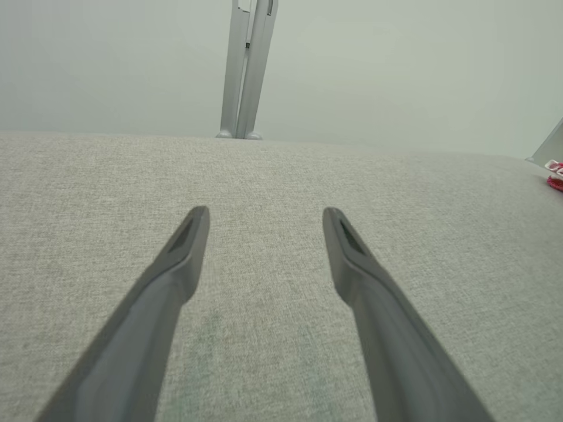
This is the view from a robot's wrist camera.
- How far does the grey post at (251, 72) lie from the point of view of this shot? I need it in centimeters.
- 54.9 cm
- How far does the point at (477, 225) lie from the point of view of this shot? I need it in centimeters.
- 27.0 cm
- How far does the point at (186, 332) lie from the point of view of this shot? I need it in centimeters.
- 13.3 cm
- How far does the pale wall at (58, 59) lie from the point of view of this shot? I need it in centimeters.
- 43.3 cm
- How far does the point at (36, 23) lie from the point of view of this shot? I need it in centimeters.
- 39.3 cm
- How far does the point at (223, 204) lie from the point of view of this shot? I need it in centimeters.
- 21.0 cm
